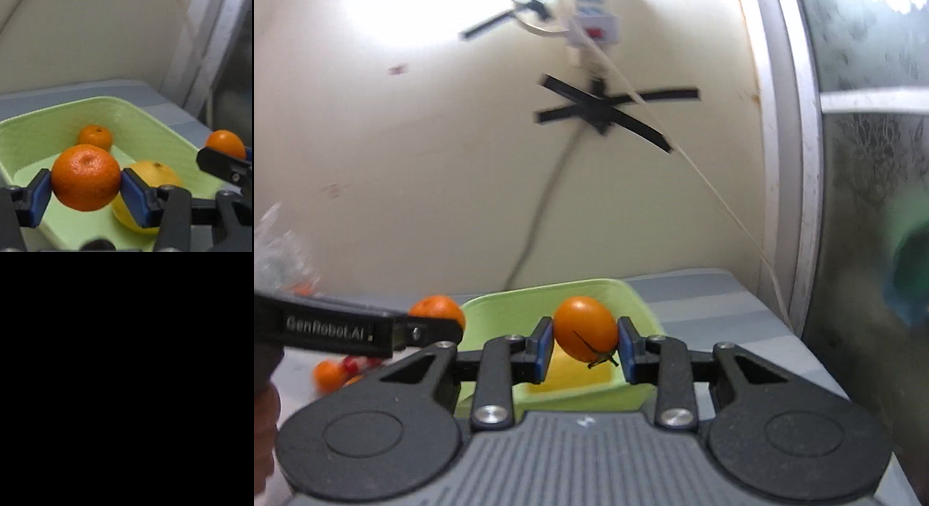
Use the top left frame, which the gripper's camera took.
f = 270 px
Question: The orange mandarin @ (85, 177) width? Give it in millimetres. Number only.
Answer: 35

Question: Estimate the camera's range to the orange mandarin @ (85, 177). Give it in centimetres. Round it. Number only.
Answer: 13

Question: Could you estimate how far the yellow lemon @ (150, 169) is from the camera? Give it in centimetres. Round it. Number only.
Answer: 21

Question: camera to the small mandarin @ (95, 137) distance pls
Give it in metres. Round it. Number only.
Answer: 0.28

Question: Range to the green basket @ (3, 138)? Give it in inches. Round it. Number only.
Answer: 9

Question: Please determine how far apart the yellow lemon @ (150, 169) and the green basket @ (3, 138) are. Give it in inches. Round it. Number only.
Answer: 5

